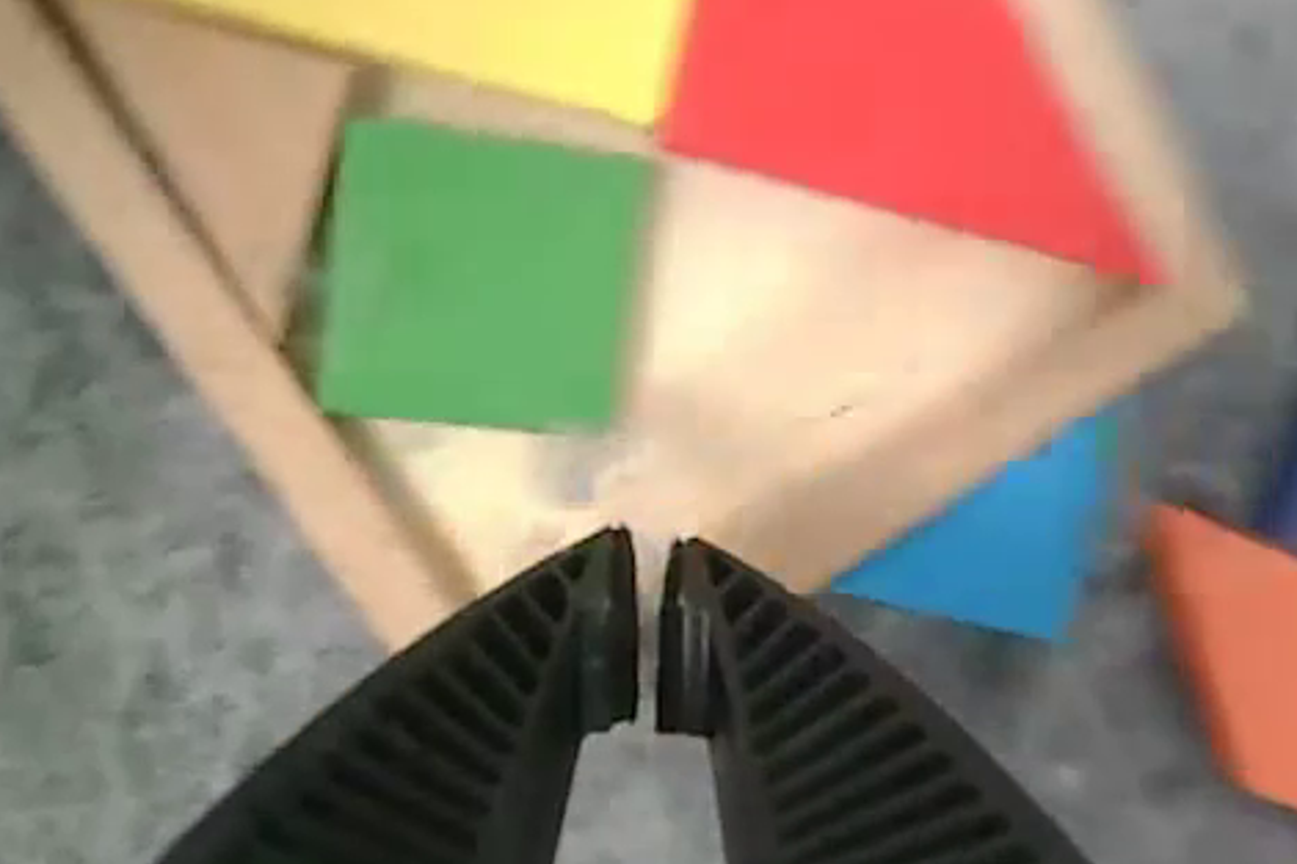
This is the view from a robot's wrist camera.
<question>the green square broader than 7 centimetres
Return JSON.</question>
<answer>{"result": false}</answer>
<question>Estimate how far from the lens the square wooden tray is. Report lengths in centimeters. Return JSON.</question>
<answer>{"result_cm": 14.0}</answer>
